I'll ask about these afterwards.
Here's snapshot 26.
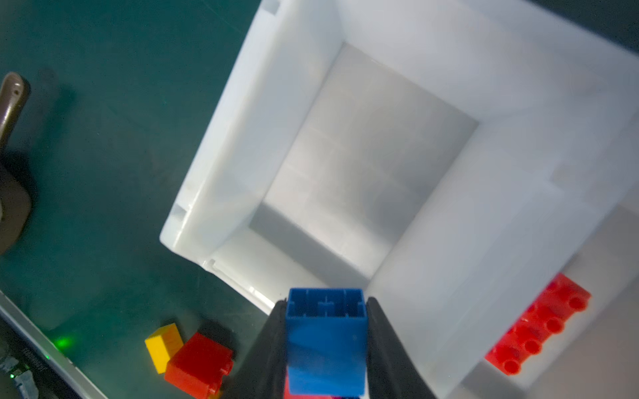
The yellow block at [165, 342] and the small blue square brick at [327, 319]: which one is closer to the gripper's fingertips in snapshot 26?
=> small blue square brick
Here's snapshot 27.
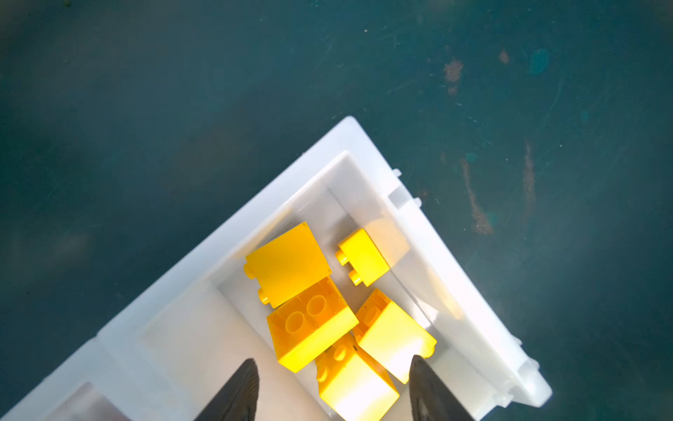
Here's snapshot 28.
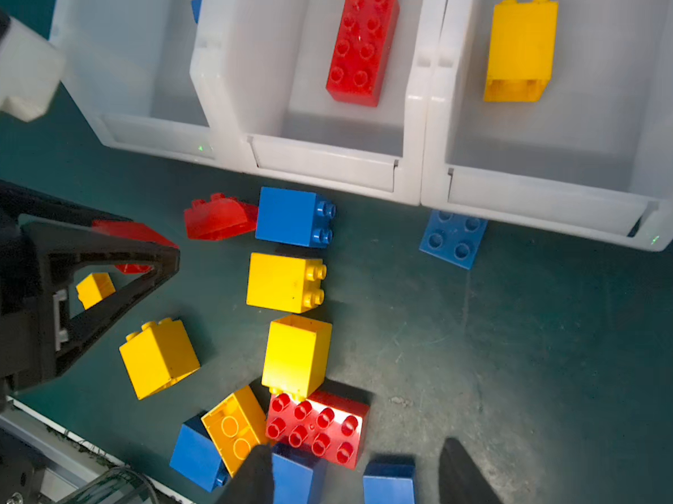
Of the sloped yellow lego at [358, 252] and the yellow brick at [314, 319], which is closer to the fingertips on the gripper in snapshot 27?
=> yellow brick
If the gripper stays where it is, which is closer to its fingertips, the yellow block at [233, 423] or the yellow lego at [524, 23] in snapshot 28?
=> yellow block
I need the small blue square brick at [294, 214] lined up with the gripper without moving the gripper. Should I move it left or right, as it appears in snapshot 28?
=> right
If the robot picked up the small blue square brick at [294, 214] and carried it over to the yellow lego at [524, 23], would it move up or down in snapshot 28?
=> up
